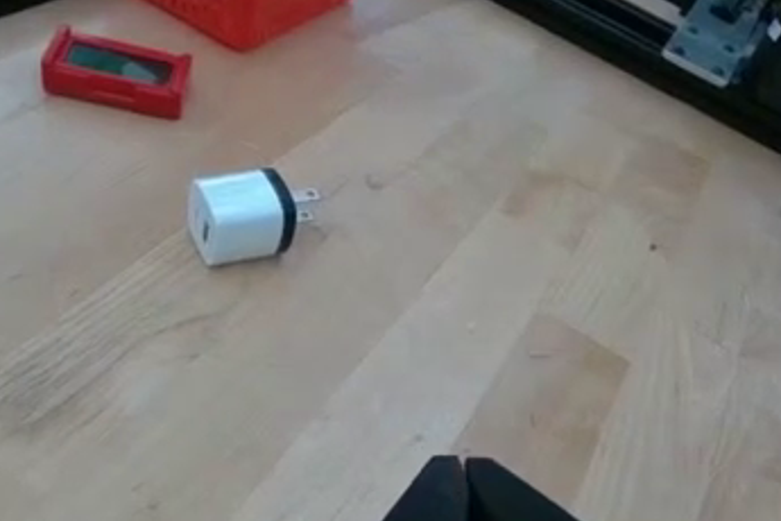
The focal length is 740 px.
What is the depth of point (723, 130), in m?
0.50
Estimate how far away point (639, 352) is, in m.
0.33
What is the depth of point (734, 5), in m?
0.59
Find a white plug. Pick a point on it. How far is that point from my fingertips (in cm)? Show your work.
Where the fingertips would meet: at (458, 482), depth ≈ 11.0 cm
White plug: at (245, 209), depth ≈ 27.6 cm
Ahead = object depth - fingertip depth = 27.6 - 11.0 = 16.6 cm
Right of the fingertips ≈ -6.5 cm
Down from the fingertips ≈ -7.4 cm
Total distance = √(ahead² + right² + down²) = √(16.6² + (-6.5)² + (-7.4)²) = 19.3 cm
